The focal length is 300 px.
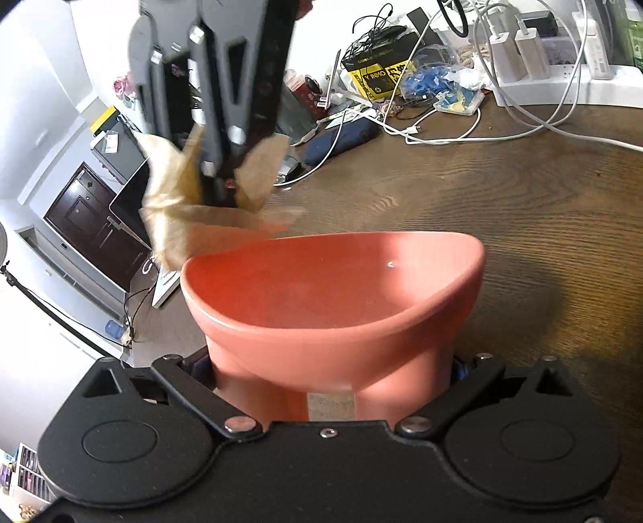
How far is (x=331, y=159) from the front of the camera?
0.50m

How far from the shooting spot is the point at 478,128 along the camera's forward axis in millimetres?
311

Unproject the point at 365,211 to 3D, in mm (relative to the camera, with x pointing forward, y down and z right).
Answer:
(343, -64, 44)

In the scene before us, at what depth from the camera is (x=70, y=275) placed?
280.6 centimetres

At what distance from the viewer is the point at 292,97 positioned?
61.6cm

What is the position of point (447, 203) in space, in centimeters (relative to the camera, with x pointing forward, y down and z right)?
(27.1, -6.2, 11.6)

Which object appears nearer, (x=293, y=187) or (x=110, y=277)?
(x=293, y=187)

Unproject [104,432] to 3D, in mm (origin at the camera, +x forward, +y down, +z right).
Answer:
(46, 38, -52)

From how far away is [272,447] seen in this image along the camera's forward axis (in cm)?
5.4

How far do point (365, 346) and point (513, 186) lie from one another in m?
0.24

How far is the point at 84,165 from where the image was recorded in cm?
299.1

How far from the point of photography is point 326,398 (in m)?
0.22

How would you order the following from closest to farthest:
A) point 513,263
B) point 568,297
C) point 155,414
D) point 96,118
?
point 155,414 < point 568,297 < point 513,263 < point 96,118

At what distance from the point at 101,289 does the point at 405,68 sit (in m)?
4.28

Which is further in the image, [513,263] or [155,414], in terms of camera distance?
[513,263]

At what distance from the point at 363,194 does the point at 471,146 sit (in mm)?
148

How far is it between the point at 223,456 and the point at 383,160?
40.1cm

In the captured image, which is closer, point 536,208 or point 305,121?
point 536,208

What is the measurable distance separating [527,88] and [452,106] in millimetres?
120

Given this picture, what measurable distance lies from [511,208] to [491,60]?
0.17 metres

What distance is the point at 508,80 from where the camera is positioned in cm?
27.4

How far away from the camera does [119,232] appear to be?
3.56 m

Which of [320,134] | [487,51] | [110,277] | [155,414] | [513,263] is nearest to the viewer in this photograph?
[155,414]
